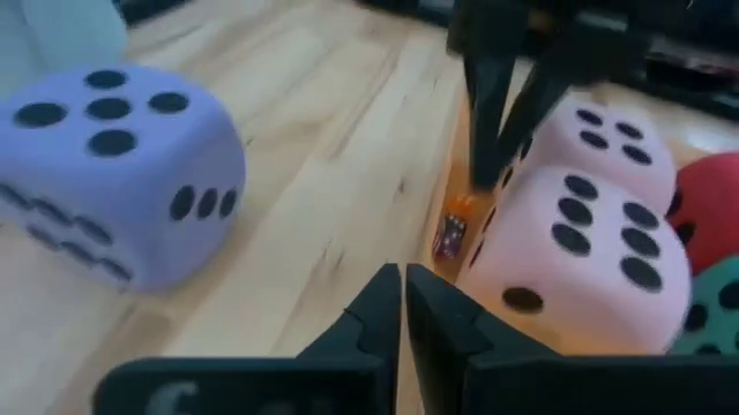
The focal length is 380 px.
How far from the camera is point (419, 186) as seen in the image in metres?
0.28

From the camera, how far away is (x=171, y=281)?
18.1 cm

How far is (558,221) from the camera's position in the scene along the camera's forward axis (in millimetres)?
159

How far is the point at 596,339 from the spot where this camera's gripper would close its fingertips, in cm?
8.9

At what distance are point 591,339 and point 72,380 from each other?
0.21 m

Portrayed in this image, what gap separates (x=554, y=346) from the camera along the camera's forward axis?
145mm

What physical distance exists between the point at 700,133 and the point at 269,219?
0.49 metres

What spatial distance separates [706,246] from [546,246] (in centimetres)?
14.6

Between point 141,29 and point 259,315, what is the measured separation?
12.82 inches

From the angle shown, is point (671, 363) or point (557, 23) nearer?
point (671, 363)

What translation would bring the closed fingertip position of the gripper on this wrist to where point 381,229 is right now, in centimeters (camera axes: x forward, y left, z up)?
(13.7, 0.4, 0.7)

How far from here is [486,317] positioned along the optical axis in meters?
0.07

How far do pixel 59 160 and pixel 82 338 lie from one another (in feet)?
0.29

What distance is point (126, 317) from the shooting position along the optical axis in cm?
17.9

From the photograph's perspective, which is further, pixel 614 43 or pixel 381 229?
pixel 381 229

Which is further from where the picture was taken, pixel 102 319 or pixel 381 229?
pixel 381 229

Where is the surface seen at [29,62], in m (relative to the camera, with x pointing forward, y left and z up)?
(0.193, 0.178, 0.077)

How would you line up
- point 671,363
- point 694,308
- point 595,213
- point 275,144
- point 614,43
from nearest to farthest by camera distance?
point 671,363
point 614,43
point 595,213
point 694,308
point 275,144

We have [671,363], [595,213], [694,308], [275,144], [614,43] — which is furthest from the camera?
[275,144]

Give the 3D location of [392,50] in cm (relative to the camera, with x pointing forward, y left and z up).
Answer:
(42.3, -2.3, 18.3)

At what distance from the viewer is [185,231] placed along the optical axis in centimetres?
17.0

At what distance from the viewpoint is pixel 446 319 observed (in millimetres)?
71

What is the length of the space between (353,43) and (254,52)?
11.3 cm

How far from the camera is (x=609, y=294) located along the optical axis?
0.464 feet

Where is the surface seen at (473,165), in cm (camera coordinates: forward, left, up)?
(16.4, -4.5, 2.0)

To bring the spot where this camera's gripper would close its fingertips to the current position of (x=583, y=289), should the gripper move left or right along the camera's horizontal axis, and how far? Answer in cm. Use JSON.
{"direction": "right", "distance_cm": 7.1}

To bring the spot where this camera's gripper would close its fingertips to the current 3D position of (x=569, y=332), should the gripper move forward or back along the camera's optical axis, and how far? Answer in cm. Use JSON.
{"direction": "forward", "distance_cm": 3.4}
